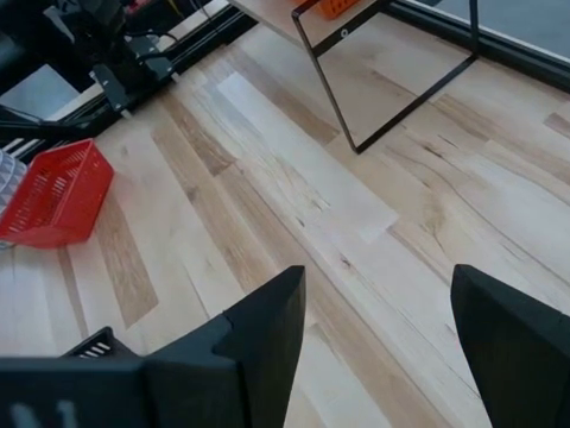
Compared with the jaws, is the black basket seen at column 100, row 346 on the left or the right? left
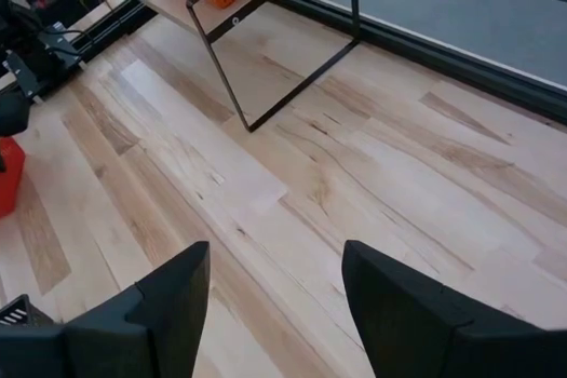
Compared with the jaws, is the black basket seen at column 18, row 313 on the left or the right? left
